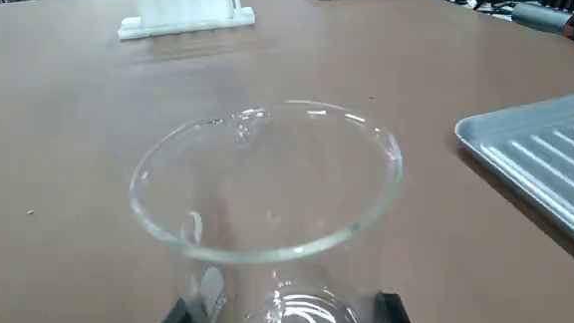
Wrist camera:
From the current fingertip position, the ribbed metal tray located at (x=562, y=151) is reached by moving 18.8 centimetres right, 5.2 centimetres up and 13.0 centimetres forward.
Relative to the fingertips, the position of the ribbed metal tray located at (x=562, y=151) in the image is higher.
